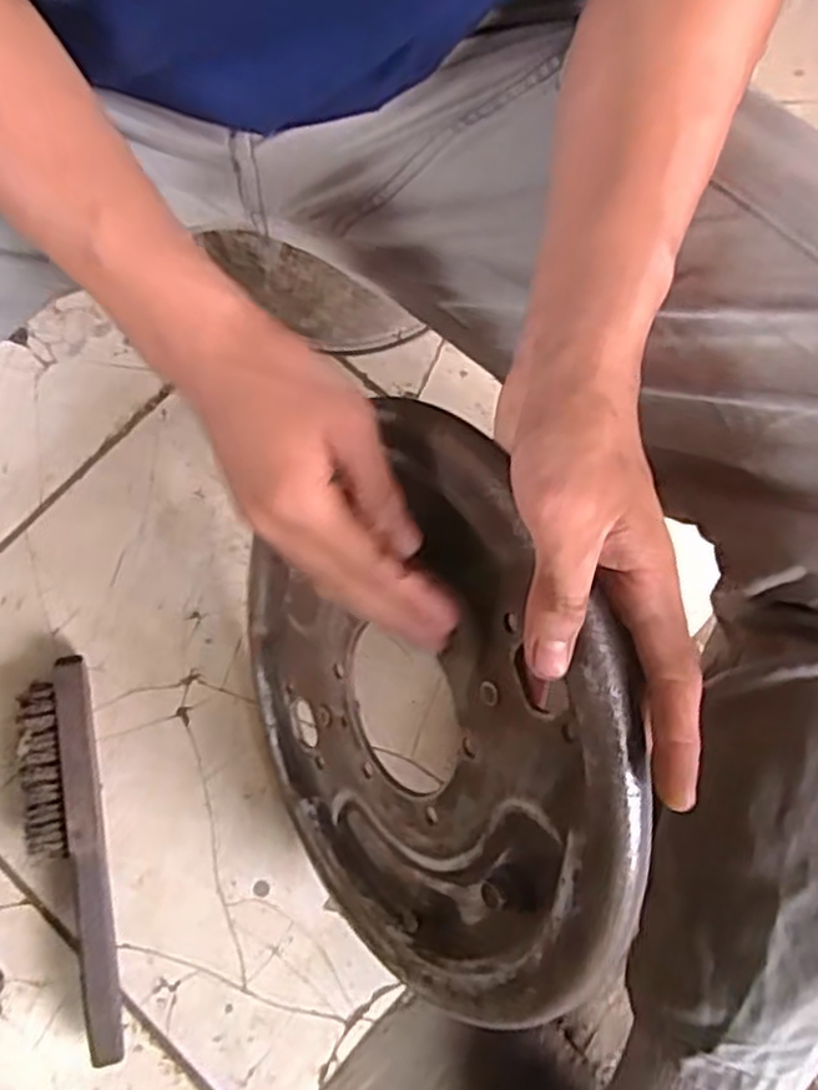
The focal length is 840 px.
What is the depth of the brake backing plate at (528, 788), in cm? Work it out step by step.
Edge pixels: (252, 539), (568, 1013)
Physical span across the line of sight ≈ 28.5 cm
Span in the image = sqrt((568 - 252)^2 + (1013 - 539)^2) = 570 px
Depth = focal length * physical span / span in the image = 840 * 28.5 / 570 = 42.0 cm
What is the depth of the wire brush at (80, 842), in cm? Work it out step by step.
Edge pixels: (55, 661), (96, 1067)
Physical span across the line of sight ≈ 25.7 cm
Span in the image = sqrt((96 - 55)^2 + (1067 - 661)^2) = 408 px
Depth = focal length * physical span / span in the image = 840 * 25.7 / 408 = 52.9 cm
